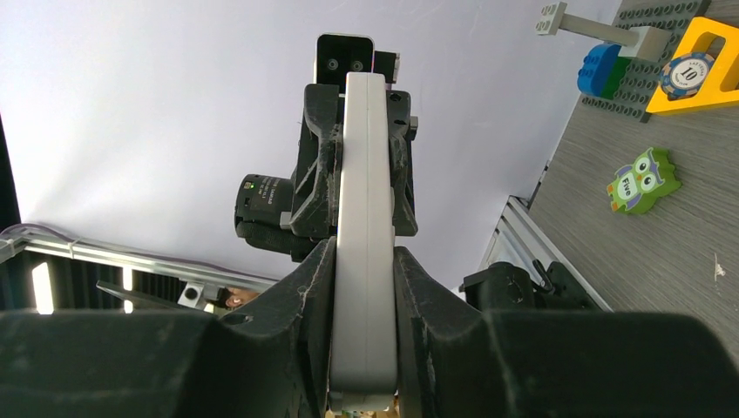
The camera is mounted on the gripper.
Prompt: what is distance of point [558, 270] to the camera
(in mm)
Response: 514 mm

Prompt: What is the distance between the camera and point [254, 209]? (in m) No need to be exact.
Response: 0.30 m

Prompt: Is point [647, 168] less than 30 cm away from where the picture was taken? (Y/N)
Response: N

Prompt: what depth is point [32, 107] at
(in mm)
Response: 637 mm

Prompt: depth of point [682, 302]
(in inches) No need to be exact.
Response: 13 in

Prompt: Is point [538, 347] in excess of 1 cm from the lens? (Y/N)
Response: Y

